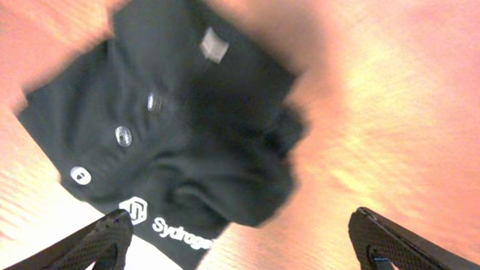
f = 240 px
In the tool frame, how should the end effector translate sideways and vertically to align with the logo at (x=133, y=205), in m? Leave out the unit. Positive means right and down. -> [-0.109, 0.100]
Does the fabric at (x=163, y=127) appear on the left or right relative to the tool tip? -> left
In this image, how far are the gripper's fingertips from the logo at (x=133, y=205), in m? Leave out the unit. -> 0.189
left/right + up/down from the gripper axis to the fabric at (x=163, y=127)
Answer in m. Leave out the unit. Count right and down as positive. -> [-0.080, 0.032]
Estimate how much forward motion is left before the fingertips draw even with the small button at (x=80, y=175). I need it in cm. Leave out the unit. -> 12.5
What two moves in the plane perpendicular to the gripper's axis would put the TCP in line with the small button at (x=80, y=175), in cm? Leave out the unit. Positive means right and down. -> [-15.8, 6.9]
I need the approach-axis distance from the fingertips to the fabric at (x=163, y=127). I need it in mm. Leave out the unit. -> 158
